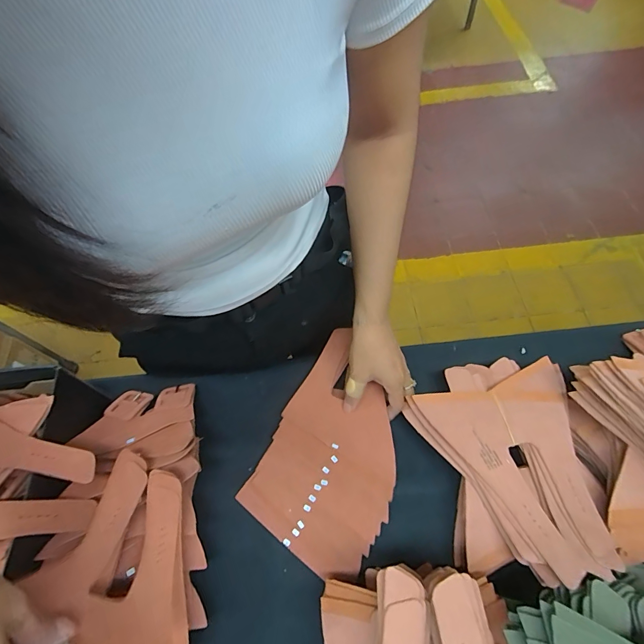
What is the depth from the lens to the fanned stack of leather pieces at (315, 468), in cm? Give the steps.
Edge pixels: (350, 329), (247, 512)
Real span across the line of sight ≈ 26.1 cm
Span in the image = √((350 − 247)² + (512 − 329)²) = 210 px
Focal length ≈ 380 px
Depth = focal length × real span ÷ span in the image = 380 × 26.1 ÷ 210 = 47.2 cm
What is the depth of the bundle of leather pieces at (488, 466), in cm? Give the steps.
Edge pixels: (475, 373), (545, 586)
Real span across the line of sight ≈ 25.0 cm
Span in the image = √((545 − 475)² + (586 − 373)²) = 224 px
Depth = focal length × real span ÷ span in the image = 380 × 25.0 ÷ 224 = 42.4 cm
